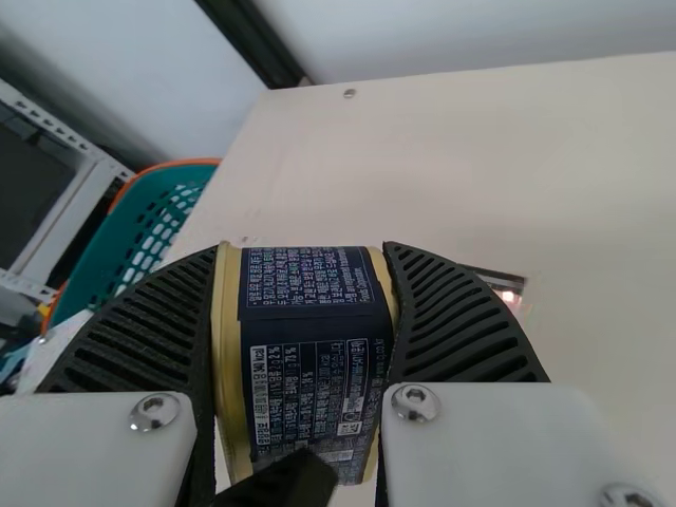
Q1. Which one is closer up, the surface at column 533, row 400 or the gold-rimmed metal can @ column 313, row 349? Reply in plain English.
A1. The surface at column 533, row 400 is in front.

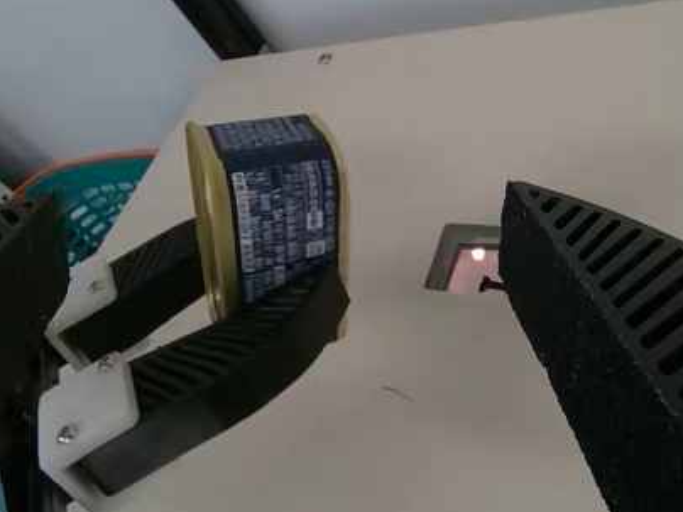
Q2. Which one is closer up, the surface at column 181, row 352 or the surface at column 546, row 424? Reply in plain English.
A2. The surface at column 181, row 352 is in front.

